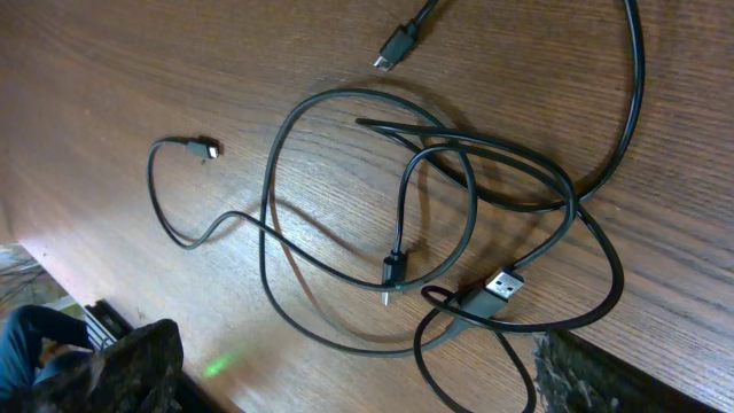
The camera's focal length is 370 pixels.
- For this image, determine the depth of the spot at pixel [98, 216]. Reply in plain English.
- As far as I can tell, the spot at pixel [98, 216] is 17.2 in from the camera.
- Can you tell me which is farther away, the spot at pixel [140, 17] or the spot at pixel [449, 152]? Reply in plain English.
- For the spot at pixel [140, 17] versus the spot at pixel [449, 152], the deeper object is the spot at pixel [140, 17].
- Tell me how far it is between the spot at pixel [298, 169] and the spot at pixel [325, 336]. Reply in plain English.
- Measured point to point, the spot at pixel [298, 169] and the spot at pixel [325, 336] are 4.7 in apart.
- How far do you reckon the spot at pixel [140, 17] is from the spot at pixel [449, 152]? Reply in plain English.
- In the real scene, the spot at pixel [140, 17] and the spot at pixel [449, 152] are separated by 10.7 in, point to point.
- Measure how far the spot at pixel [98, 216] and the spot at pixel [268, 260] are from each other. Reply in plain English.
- The segment joining the spot at pixel [98, 216] and the spot at pixel [268, 260] has a length of 11.6 in.
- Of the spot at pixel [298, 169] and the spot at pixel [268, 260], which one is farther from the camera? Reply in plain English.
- Seen from the camera, of the spot at pixel [268, 260] and the spot at pixel [298, 169] the further one is the spot at pixel [268, 260].
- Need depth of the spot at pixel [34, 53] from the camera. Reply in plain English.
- The spot at pixel [34, 53] is at a depth of 16.4 in.
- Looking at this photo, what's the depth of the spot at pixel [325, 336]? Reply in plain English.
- The spot at pixel [325, 336] has a depth from the camera of 10.4 in.
